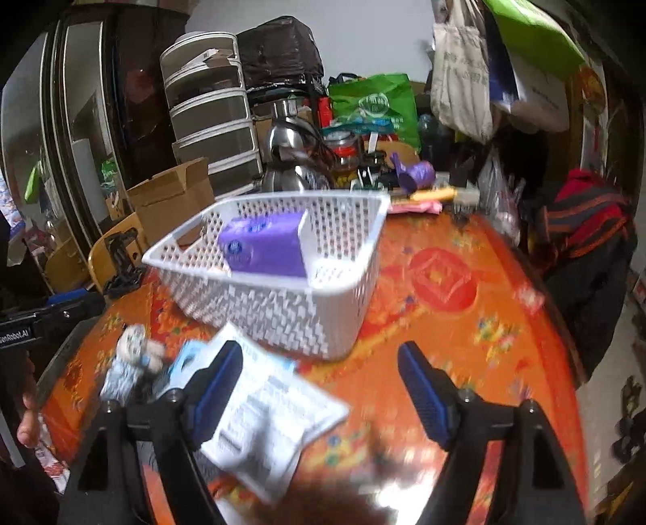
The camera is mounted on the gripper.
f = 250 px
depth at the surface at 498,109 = 44.8 cm
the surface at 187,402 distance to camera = 6.7 cm
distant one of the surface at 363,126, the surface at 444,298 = the surface at 363,126
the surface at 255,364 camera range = 22.3 cm
